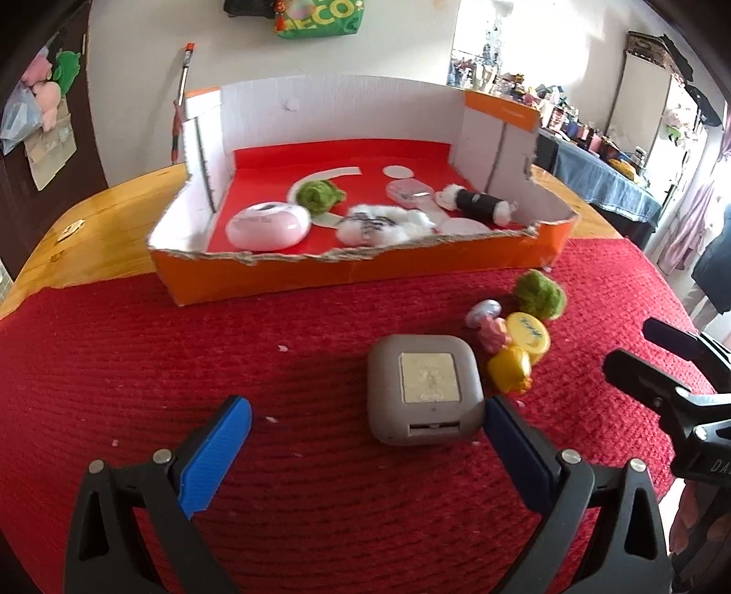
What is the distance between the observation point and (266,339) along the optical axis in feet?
0.444

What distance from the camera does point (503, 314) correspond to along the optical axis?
0.159 m

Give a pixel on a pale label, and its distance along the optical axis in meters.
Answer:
(425, 389), 0.106 meters

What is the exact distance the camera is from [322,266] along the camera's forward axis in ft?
0.434

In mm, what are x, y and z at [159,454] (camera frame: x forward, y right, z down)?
(61, -64, 42)

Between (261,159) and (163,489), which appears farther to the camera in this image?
(261,159)

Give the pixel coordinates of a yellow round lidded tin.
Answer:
[530,331]

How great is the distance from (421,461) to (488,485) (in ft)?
0.108

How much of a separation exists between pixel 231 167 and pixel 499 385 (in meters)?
0.320

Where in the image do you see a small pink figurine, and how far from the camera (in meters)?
[494,331], 0.131 meters

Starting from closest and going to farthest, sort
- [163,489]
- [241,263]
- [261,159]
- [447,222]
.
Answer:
[163,489], [241,263], [447,222], [261,159]

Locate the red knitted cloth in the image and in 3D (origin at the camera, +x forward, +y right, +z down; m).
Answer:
(137, 366), at (0.115, -0.126, 0.027)

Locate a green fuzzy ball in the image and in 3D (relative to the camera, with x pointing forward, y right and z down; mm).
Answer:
(539, 295), at (145, 104, -13)

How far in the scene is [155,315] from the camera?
0.450 feet

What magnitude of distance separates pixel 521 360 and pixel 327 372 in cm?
9.2

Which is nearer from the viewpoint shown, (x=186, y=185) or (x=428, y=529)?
(x=428, y=529)

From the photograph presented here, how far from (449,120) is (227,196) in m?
0.264

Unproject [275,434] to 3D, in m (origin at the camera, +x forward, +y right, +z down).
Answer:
(0.106, -0.038, 0.049)

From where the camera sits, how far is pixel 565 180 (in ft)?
2.303

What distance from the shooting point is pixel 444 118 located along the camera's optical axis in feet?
0.861

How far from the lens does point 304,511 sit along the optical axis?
8.7 cm

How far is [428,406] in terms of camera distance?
0.101 meters

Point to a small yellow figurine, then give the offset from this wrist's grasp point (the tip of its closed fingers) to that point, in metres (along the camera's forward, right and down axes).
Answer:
(510, 368), offset (-0.013, 0.067, -0.011)
